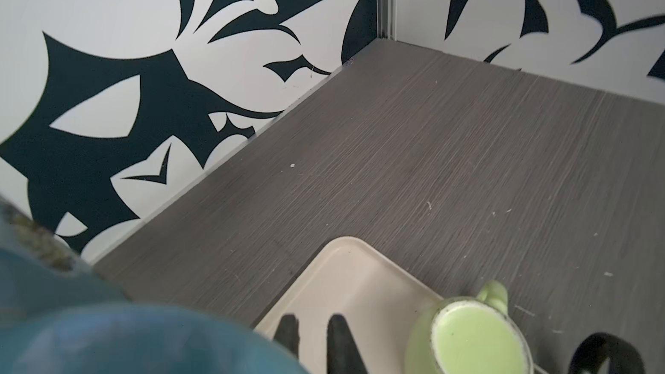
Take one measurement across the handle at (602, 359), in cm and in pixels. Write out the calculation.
True size ~ 5.0 cm
Edges: (573, 356), (644, 365)
Apparent size = sqrt((644 - 573)**2 + (365 - 356)**2) = 72 px
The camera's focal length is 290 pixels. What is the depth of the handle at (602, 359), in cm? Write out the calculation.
Distance = focal length * true size / apparent size = 290 * 5.0 / 72 = 20.1 cm
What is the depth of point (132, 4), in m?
0.361
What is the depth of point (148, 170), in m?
0.454
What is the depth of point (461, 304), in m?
0.199
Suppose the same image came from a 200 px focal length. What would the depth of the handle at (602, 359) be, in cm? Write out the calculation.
Distance = focal length * true size / apparent size = 200 * 5.0 / 72 = 13.9 cm
